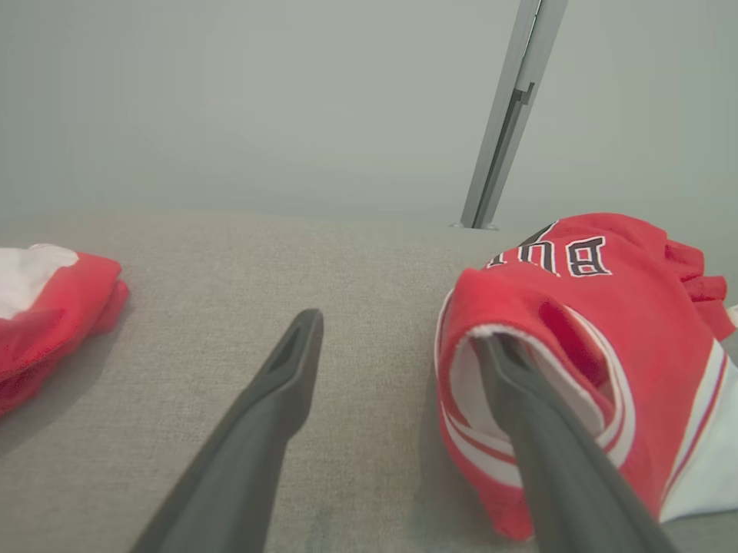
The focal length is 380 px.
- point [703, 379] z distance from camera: 16 centimeters
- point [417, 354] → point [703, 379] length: 15 centimeters
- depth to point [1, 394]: 16 centimeters
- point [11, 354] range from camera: 16 centimeters
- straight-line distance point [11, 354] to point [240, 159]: 51 centimeters
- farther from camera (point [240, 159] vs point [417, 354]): point [240, 159]
